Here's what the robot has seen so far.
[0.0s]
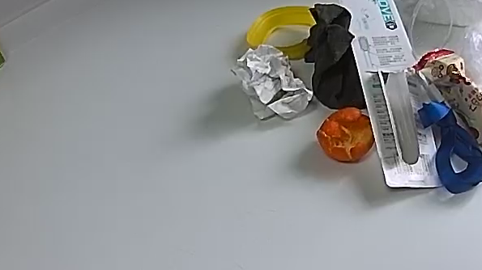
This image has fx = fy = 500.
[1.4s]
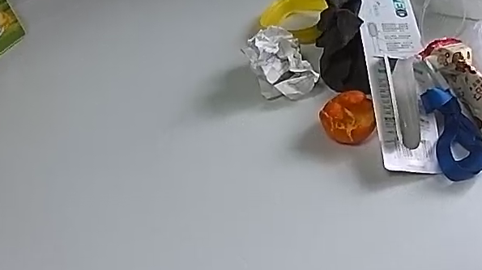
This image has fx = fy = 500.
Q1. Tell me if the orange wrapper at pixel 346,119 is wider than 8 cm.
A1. No

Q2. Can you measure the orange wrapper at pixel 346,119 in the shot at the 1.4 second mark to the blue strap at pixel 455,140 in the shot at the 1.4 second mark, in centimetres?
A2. 8.9

